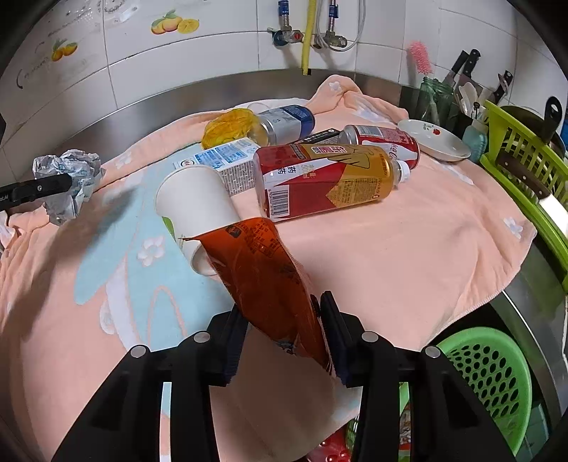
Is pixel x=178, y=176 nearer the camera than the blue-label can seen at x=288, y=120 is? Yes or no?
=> Yes.
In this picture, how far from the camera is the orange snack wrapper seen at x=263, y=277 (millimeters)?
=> 90 millimeters.
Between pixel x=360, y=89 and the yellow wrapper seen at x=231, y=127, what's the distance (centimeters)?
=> 48 centimeters.
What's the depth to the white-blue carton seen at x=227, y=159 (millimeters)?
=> 231 millimeters.
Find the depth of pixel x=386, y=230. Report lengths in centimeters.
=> 21 centimeters.
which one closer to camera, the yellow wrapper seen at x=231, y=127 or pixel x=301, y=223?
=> Pixel x=301, y=223.
